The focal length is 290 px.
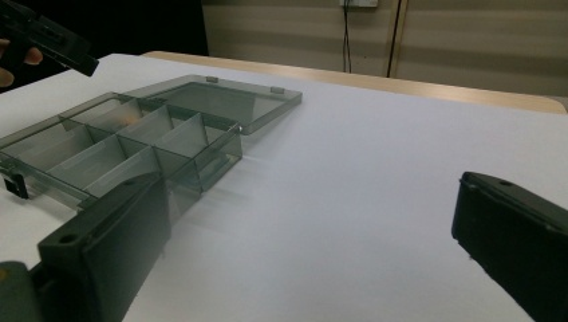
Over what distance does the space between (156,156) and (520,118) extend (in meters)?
0.387

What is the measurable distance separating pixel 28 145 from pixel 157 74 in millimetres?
263

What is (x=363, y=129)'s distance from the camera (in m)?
0.327

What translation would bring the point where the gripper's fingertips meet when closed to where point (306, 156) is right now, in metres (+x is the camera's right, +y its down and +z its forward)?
(0.014, -0.011, 0.180)

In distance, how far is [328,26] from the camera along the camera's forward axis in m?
1.445

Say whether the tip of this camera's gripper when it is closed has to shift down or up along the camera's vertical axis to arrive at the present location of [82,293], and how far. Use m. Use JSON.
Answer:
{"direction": "down", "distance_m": 0.019}

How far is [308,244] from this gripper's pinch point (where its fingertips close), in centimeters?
11.0

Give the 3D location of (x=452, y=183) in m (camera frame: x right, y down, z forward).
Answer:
(0.145, 0.019, 0.250)

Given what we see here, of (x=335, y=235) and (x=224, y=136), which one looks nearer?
(x=335, y=235)

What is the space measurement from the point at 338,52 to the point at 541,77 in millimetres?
902

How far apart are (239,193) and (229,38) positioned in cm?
161.0

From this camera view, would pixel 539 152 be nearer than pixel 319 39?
Yes

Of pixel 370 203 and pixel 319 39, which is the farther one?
pixel 319 39

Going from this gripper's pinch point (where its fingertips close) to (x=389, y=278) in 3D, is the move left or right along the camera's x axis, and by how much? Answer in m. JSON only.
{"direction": "right", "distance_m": 0.058}

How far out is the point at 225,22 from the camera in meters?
1.618

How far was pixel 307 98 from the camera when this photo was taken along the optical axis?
39.6 centimetres

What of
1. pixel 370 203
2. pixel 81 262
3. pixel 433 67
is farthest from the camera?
pixel 433 67

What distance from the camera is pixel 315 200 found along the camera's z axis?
0.794 ft

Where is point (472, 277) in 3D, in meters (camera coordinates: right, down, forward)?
(0.118, 0.073, 0.181)

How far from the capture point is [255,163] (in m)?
0.288

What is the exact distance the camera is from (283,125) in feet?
1.127

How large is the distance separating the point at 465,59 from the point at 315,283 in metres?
1.522

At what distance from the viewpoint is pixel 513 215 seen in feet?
0.227

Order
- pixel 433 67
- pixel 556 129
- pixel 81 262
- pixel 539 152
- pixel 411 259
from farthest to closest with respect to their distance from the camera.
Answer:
pixel 433 67 > pixel 556 129 > pixel 539 152 > pixel 411 259 > pixel 81 262

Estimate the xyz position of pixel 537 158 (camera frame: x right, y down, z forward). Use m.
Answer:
(0.237, -0.001, 0.269)

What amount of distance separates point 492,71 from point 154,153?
1.573 metres

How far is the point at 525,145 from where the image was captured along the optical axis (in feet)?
0.938
